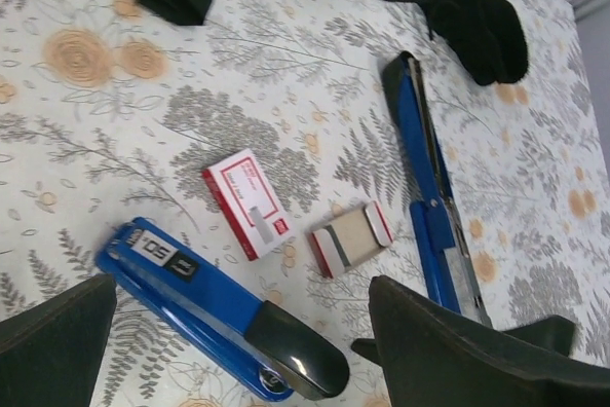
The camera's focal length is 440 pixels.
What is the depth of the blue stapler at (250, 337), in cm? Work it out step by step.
Real size ≈ 14.3 cm
Opposite edges: (111, 238), (331, 396)
Apparent size = √((331 − 111)² + (396 − 238)²) = 271 px
Depth = focal length × real size / apparent size = 440 × 14.3 / 271 = 23.2 cm
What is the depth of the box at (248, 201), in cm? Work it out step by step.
Real size ≈ 6.8 cm
Opposite edges: (225, 159), (274, 248)
Apparent size = √((274 − 225)² + (248 − 159)²) = 102 px
Depth = focal length × real size / apparent size = 440 × 6.8 / 102 = 29.3 cm
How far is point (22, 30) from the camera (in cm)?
25.6
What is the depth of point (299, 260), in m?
0.321
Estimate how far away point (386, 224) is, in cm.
36.1
